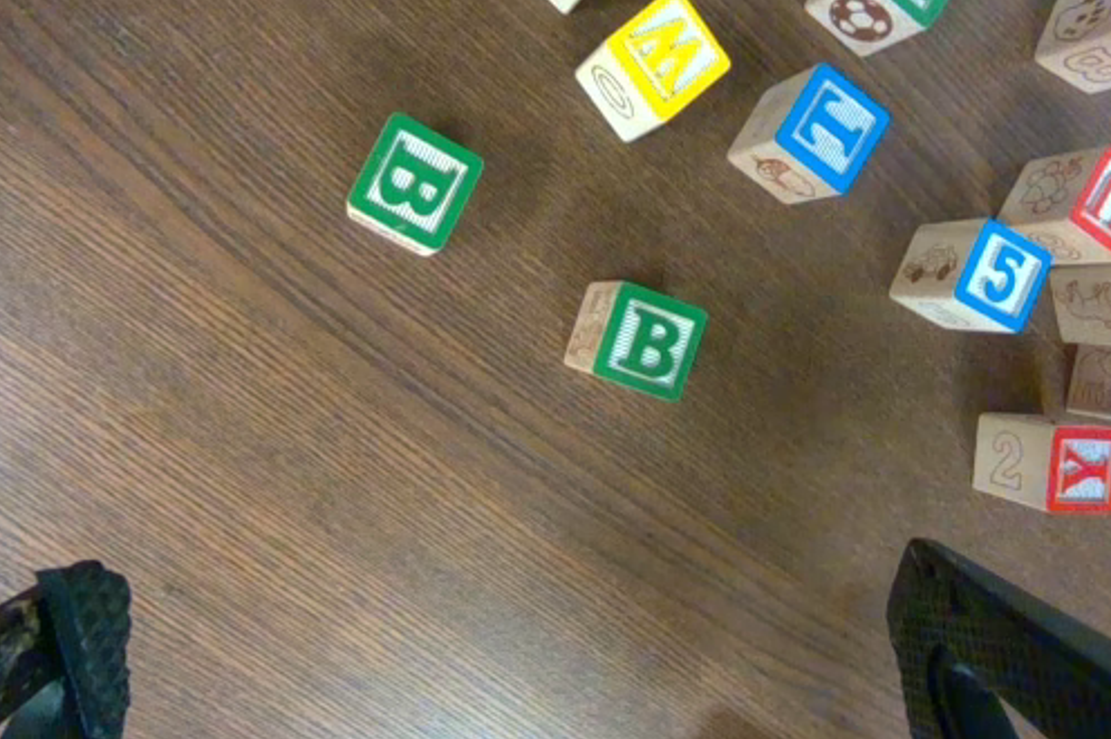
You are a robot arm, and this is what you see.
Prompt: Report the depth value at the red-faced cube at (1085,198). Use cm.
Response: Approx. 24.4 cm.

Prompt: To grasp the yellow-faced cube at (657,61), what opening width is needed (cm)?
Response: Approx. 3.9 cm.

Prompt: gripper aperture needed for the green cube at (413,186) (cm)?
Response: Approx. 2.9 cm.

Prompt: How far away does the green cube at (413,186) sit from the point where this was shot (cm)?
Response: Approx. 20.6 cm.

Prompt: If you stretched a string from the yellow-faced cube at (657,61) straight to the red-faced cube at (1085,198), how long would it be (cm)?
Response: Approx. 15.9 cm.

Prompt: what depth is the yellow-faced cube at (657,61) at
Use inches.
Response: Approx. 8.5 in.

